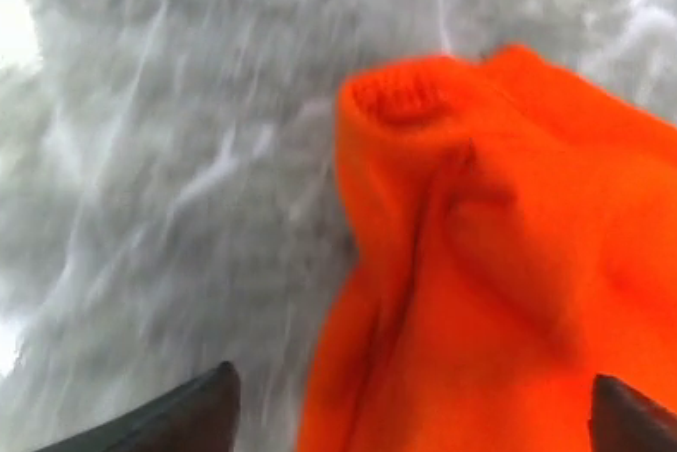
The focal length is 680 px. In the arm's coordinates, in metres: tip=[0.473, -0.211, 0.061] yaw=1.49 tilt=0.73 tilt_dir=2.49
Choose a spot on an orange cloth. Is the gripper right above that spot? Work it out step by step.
Orange cloth: at (554, 241)
Spot straight below the gripper: (364, 342)
Gap right in the picture ≈ 0.044 m
Gap up in the picture ≈ 0.028 m
Picture right, in the arm's axes = (cos(yaw), sin(yaw)) = (cos(1.49), sin(1.49)) = (0.081, 0.997)
Picture up, in the arm's axes = (-sin(yaw), cos(yaw)) = (-0.997, 0.081)
Move = gap right × picture right + gap up × picture up = 0.044 × (0.081, 0.997) + 0.028 × (-0.997, 0.081) = (-0.024, 0.046) m
Goal = tip + move = (0.473, -0.211) + (-0.024, 0.046) = (0.449, -0.165) m
Distance to move = √((-0.024)² + 0.046²) = 0.052 m
Lined up (within 0.02 m)? 0.052 ≥ 0.02, so no
